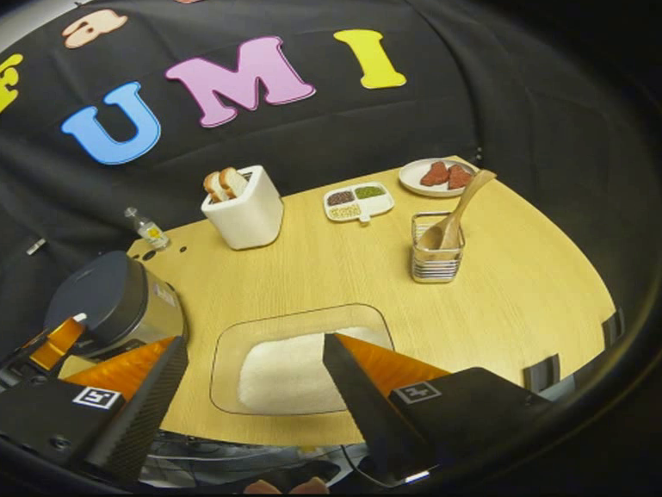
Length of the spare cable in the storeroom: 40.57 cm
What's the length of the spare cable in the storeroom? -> 40.57 cm
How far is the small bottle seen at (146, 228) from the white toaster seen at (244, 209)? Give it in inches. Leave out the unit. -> 15.8
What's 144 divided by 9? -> It's 16
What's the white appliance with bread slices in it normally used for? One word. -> Toasting
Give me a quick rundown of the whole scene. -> A light wooden table holds a white toaster with bread, a divided dish of small foods, a plate with reddish-brown pieces, a wire basket with a wooden spoon, a small bottle and a dark rounded appliance. A clear tray with white material sits near the two gripper fingers. Behind the table is a black cloth with large colourful letters on it.
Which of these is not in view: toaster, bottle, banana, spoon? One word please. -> Banana
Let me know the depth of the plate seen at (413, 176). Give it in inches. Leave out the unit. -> 26.7
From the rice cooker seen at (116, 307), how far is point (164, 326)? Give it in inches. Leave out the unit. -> 4.2
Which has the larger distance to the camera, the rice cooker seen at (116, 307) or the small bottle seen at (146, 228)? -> small bottle
